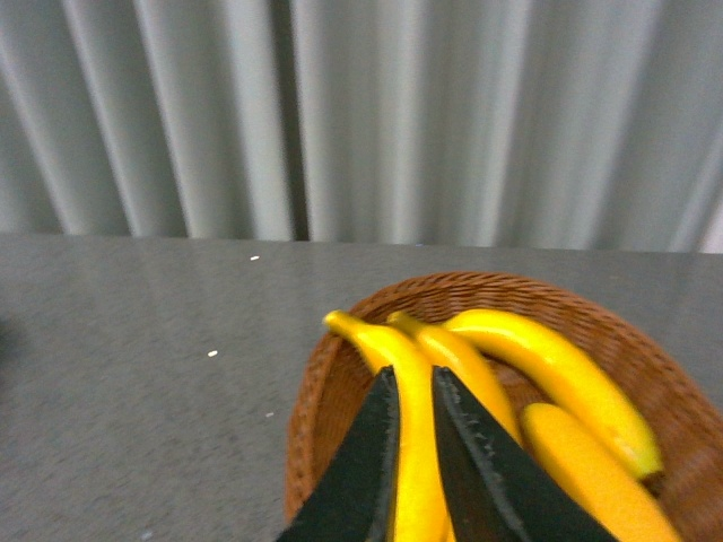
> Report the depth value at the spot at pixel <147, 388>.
38 centimetres
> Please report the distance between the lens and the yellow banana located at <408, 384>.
30 centimetres
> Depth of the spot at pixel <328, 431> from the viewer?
29 centimetres
